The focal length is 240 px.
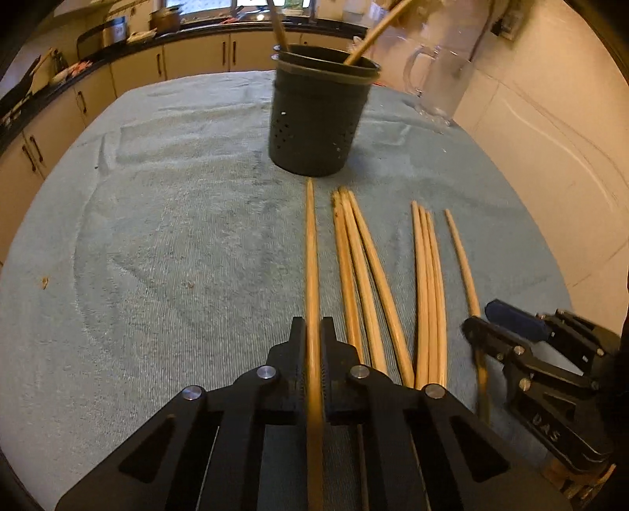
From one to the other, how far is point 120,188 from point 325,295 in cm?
20.1

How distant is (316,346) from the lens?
11.8 cm

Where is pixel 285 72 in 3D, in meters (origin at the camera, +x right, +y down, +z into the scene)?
(-0.019, -0.126, 0.125)

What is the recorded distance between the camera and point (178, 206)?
0.16m

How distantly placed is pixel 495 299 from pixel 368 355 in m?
0.12

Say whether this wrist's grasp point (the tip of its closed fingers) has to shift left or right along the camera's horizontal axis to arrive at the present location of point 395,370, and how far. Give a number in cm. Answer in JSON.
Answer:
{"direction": "right", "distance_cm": 4.7}

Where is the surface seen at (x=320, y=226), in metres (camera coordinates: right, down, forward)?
(0.005, -0.025, 0.168)

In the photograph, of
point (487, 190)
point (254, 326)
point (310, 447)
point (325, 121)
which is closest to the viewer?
point (310, 447)

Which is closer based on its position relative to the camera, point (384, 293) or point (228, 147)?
point (384, 293)

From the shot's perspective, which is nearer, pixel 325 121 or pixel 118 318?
pixel 118 318

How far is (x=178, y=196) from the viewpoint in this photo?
163 mm

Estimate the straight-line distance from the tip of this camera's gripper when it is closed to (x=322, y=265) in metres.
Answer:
0.04

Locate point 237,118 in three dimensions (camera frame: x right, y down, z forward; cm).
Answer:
(-8.7, -16.5, 23.5)

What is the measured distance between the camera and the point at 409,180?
0.22m

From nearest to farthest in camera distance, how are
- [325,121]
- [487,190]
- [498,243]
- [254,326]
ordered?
[254,326], [325,121], [498,243], [487,190]

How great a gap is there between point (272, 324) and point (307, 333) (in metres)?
0.02

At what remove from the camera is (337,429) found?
10.2cm

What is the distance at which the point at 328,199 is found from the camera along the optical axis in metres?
0.18

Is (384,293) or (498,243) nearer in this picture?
(384,293)

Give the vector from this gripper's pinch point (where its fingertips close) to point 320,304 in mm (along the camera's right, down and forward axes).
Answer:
(5, -10, 8)

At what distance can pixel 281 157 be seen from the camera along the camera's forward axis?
185 mm

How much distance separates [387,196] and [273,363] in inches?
6.66

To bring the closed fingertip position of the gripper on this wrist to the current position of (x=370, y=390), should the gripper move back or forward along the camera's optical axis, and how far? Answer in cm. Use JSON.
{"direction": "back", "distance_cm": 6.3}

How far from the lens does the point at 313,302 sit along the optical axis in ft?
0.44

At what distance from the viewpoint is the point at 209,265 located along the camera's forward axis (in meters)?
0.14

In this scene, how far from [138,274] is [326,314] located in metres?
0.12

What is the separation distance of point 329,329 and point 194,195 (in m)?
0.14
